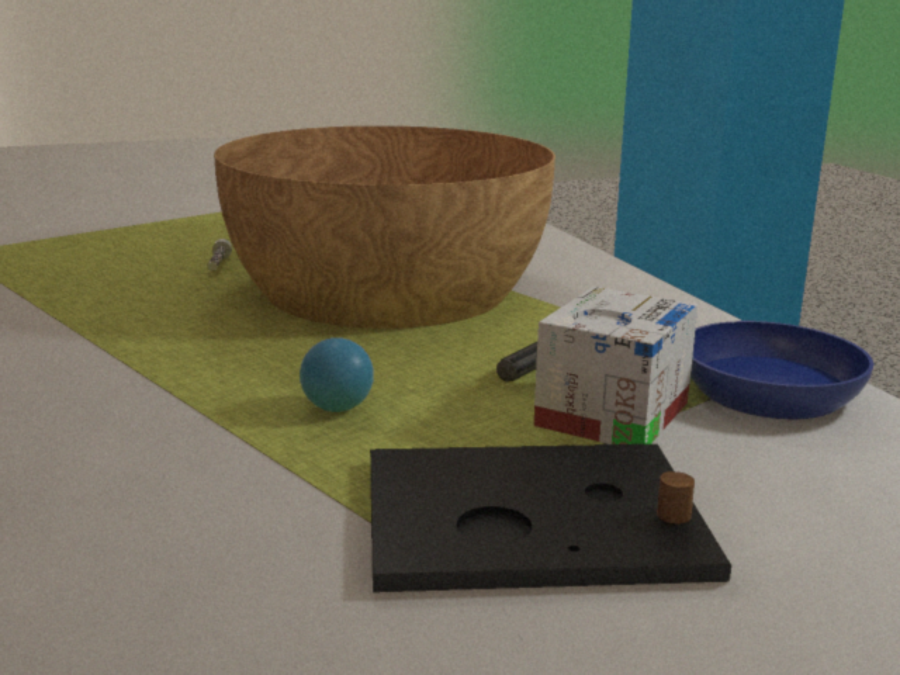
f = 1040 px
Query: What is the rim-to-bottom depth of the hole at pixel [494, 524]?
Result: 0.4 centimeters
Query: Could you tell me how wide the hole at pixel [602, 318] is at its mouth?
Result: 3.0 centimeters
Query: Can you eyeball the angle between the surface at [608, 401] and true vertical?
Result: 0°
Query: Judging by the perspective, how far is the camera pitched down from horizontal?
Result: 20°
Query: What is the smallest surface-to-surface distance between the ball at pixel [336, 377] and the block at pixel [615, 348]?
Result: 8.7 centimeters
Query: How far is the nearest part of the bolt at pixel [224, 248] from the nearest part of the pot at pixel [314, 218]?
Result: 3.4 centimeters
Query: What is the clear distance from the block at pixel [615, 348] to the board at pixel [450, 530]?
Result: 0.6 centimeters
